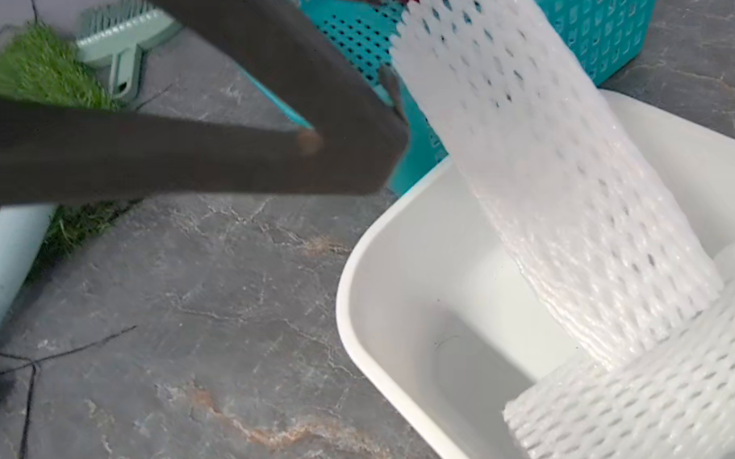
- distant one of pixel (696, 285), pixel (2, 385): pixel (2, 385)
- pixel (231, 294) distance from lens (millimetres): 357
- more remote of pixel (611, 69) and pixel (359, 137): pixel (611, 69)
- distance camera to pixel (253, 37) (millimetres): 88
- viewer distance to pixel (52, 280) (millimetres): 432
